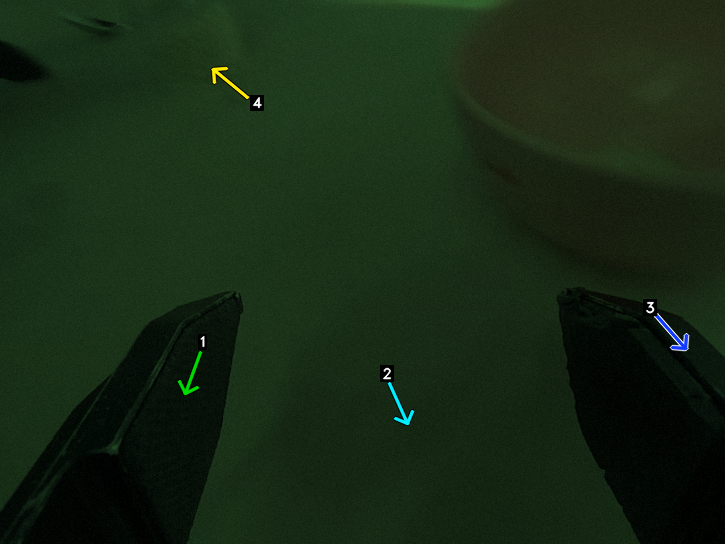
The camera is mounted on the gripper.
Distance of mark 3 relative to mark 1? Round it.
0.08 m
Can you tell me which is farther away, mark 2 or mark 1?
mark 2
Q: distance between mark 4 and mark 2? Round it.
0.29 m
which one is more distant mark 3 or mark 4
mark 4
